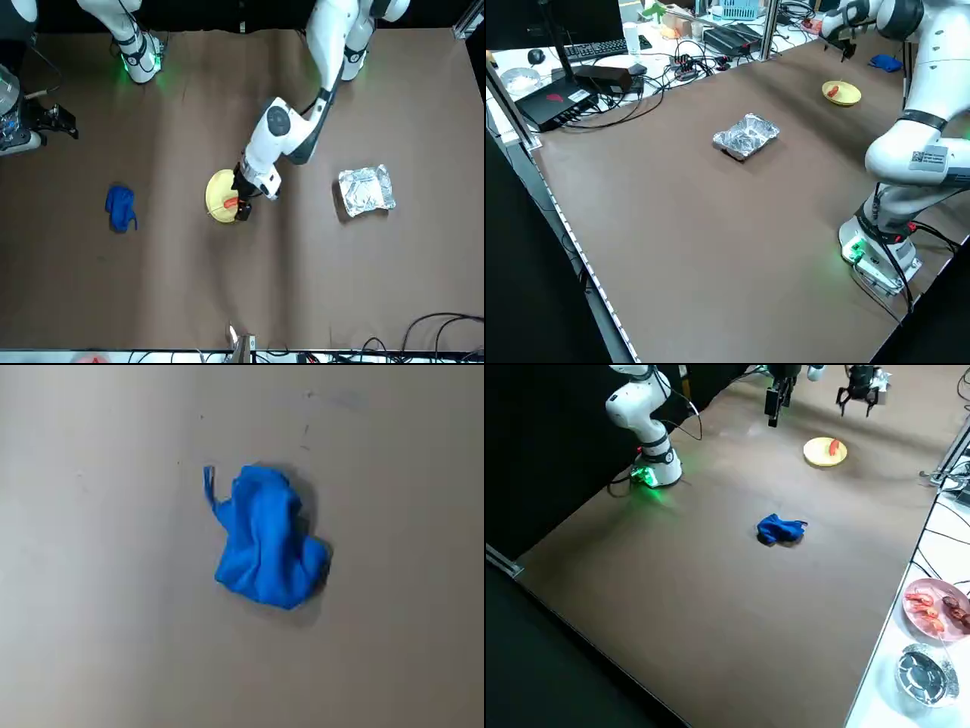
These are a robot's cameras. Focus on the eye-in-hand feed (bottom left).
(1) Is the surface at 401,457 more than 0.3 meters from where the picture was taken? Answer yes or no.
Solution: yes
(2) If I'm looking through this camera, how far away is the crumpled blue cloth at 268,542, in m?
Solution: That's 0.514 meters.
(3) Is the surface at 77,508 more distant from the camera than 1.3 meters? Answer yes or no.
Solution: no
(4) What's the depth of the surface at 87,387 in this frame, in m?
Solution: The surface at 87,387 sits about 0.542 meters away.
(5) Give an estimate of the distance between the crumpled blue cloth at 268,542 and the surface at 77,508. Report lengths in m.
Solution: About 0.227 meters apart.
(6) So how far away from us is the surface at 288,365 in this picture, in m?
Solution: The camera is 0.539 meters from the surface at 288,365.
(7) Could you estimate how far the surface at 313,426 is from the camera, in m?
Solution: Roughly 0.544 meters.
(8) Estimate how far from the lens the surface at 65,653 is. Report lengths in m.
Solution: It's roughly 0.569 meters from the lens.
